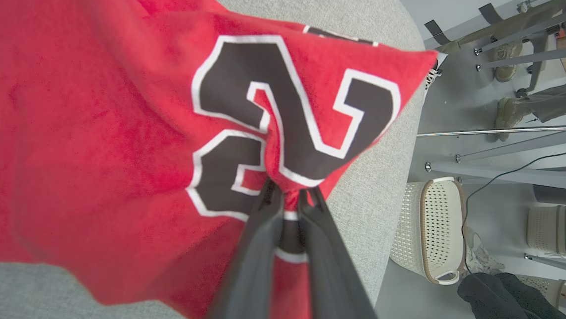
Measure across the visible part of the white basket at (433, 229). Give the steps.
Real span ≈ 29.1 cm
Endpoints: (423, 275), (446, 177)
Span in the image = √((446 − 423)² + (275 − 177)²) = 101 px
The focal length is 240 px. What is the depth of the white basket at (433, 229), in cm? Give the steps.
Distance = focal length × real span / span in the image = 240 × 29.1 / 101 = 69.1 cm
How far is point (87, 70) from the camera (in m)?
0.105
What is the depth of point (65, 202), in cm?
9.5
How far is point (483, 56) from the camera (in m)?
1.418
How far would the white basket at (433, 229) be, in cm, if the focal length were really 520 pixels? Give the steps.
Distance = focal length × real span / span in the image = 520 × 29.1 / 101 = 149.8 cm
